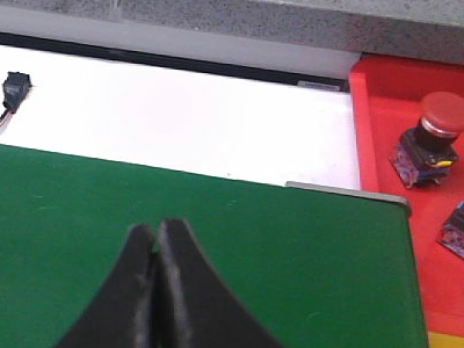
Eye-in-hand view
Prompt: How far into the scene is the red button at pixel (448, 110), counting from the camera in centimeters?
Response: 40.8cm.

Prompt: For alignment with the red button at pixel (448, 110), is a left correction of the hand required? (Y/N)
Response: N.

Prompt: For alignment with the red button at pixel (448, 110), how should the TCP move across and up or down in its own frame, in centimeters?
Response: Right by 20.5cm, then down by 7.1cm.

